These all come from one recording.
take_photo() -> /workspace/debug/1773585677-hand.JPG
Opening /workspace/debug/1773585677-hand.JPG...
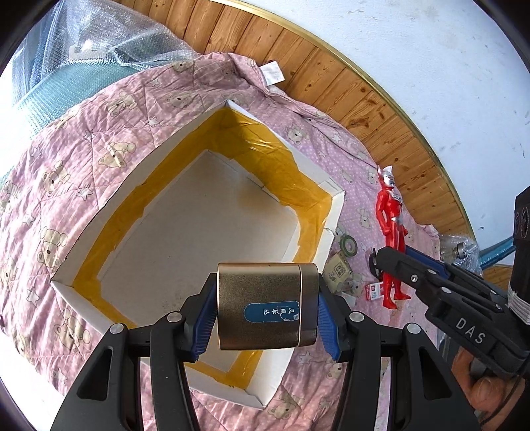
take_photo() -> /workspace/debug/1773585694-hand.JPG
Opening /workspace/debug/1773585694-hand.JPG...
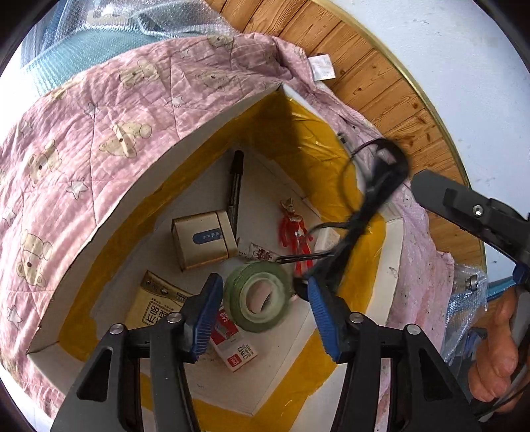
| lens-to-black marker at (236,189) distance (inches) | 9.5 |
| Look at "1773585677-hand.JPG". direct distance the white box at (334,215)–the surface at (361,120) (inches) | 15.6 |
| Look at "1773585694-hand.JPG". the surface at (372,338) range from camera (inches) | 2.4 |
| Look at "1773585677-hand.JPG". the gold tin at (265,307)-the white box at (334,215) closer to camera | gold tin |
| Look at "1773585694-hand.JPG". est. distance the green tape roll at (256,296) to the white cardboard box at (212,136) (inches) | 4.9 |
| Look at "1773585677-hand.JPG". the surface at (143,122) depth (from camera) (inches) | 11.6 |
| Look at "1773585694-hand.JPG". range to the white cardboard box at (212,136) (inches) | 5.9 |
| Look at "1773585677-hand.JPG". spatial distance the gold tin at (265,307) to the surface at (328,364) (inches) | 12.9 |
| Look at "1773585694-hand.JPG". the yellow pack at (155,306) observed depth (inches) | 6.1 |
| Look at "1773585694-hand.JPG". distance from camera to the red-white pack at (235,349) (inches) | 7.3 |
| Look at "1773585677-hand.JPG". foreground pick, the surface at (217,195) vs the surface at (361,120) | surface at (217,195) |
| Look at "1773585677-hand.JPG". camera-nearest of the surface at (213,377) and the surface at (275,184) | surface at (213,377) |
